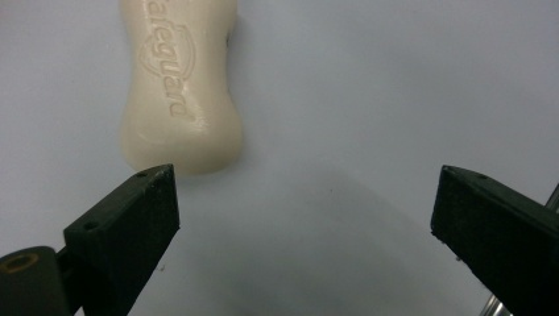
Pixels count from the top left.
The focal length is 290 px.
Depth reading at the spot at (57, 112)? 5.4 inches
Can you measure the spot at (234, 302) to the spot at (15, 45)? 6.5 inches
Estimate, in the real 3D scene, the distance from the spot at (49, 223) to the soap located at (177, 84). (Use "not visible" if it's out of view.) 3.6 inches
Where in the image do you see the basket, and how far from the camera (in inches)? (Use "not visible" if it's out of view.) not visible
